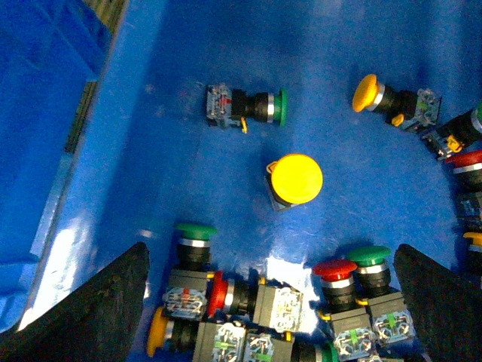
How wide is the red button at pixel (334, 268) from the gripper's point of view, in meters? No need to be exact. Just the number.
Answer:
0.02
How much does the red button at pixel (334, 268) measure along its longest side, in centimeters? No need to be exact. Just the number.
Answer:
3
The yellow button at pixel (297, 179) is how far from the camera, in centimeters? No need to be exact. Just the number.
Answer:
21
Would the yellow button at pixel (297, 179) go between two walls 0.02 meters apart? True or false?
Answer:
false
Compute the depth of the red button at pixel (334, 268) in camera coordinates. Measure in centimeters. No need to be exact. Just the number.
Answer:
24
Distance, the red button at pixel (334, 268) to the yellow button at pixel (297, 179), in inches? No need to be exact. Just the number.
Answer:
3
